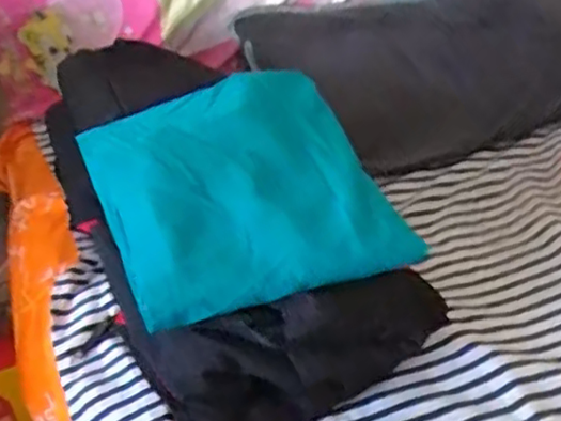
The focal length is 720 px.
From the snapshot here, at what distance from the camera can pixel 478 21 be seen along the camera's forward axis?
3.859 ft

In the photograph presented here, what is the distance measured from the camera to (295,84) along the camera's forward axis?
821mm

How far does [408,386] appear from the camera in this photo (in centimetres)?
69.7

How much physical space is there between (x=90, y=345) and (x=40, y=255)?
0.251 metres

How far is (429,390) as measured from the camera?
691mm

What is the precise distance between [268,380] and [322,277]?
0.345 feet

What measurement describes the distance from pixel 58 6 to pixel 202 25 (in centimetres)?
23.6

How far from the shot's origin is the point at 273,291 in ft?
2.032

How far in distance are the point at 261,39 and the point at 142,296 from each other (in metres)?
0.716

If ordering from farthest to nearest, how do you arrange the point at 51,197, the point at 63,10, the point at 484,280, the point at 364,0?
1. the point at 364,0
2. the point at 63,10
3. the point at 51,197
4. the point at 484,280

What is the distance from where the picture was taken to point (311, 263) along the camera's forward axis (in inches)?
25.04

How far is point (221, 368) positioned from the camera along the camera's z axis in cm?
62.5

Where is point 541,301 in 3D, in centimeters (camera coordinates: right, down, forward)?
(28.9, 10.1, 80.8)

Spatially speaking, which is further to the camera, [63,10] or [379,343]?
[63,10]

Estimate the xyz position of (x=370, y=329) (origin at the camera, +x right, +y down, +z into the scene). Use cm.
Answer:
(7.9, 10.6, 63.9)

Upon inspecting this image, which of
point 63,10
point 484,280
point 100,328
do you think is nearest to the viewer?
point 100,328

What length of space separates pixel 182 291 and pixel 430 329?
0.233 metres

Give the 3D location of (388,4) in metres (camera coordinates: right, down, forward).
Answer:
(0.186, -0.355, 1.246)

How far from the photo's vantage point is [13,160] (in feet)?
3.403

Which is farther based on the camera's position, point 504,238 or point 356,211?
point 504,238

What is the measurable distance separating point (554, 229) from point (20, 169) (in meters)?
0.717

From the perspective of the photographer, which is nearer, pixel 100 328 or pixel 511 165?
pixel 100 328

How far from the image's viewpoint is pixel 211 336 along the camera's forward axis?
2.009ft
